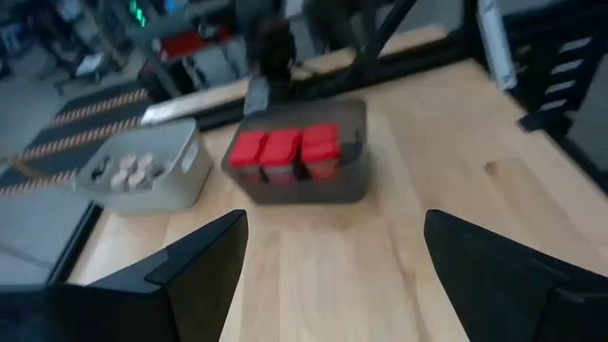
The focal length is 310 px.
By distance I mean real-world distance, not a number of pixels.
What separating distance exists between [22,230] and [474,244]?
2.855m

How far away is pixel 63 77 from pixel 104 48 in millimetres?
721

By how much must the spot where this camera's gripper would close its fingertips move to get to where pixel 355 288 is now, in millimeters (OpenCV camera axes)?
(44, 107, 230)

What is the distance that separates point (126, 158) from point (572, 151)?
673 millimetres

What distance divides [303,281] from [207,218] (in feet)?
0.644

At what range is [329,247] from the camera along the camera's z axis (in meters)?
0.383

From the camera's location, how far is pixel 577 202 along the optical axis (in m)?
0.334

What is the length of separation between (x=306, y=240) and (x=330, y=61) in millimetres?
461

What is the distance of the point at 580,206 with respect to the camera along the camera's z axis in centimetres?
33.0

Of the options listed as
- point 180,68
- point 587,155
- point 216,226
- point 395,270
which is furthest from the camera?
point 180,68

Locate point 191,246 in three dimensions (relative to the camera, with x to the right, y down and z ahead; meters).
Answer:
(-0.029, 0.018, 0.077)

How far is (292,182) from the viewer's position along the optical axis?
40.1cm

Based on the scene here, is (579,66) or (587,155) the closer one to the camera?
(587,155)

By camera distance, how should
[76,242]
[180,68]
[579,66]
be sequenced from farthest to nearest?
[180,68]
[579,66]
[76,242]

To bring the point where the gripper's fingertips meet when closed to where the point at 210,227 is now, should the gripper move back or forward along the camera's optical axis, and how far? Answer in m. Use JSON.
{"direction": "back", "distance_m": 0.020}

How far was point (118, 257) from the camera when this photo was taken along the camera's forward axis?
47.2 centimetres

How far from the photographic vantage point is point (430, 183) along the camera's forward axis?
405mm

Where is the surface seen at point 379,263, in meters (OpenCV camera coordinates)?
(0.083, 0.102, 0.350)

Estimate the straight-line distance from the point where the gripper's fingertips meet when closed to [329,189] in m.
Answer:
0.291

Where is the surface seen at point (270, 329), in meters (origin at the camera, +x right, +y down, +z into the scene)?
(-0.040, 0.169, 0.335)

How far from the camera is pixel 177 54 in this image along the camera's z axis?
2.209m

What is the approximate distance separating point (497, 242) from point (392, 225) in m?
0.311

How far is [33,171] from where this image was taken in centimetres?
263.7

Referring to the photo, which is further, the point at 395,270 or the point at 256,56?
the point at 256,56

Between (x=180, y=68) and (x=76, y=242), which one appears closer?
(x=76, y=242)

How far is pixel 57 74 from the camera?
4.270 meters

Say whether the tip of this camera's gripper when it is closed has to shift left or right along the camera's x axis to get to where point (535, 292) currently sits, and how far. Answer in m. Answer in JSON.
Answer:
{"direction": "right", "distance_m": 0.035}
